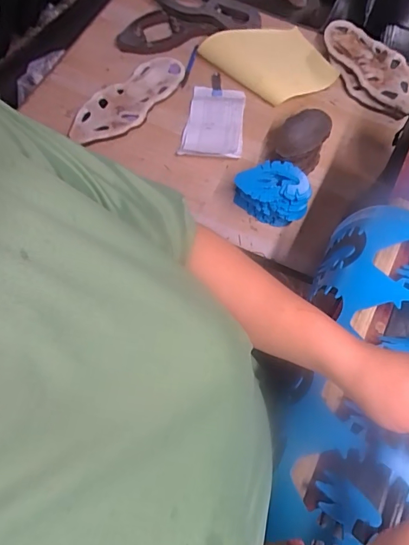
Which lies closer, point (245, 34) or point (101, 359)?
point (101, 359)

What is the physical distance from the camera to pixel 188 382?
25.1cm

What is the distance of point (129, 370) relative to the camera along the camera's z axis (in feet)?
0.76

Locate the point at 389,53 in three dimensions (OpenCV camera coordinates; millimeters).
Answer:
(423, -498, 894)

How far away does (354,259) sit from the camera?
0.49 metres

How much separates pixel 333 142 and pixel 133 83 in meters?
0.46

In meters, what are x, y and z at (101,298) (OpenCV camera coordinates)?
(-0.055, 0.015, 0.238)

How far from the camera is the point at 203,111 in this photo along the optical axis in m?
0.93

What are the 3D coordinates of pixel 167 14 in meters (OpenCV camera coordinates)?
(-0.078, -0.612, 1.025)

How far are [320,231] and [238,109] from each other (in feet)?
1.16

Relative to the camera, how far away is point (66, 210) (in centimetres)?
25.0

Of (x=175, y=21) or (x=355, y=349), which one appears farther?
(x=175, y=21)

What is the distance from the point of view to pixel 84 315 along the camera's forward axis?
8.90 inches

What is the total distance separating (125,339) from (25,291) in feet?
0.18

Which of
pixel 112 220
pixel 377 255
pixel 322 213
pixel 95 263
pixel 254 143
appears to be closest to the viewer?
pixel 95 263

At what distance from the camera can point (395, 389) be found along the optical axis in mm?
276

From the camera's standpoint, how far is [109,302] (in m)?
0.24

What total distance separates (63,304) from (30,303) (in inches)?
0.63

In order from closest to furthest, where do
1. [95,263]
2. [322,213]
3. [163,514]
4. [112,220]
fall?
[163,514], [95,263], [112,220], [322,213]

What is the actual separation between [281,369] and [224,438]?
0.23 metres

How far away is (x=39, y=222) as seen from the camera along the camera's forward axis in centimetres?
23.3

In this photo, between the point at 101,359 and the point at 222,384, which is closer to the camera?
the point at 101,359

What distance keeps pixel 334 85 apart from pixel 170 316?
0.86m
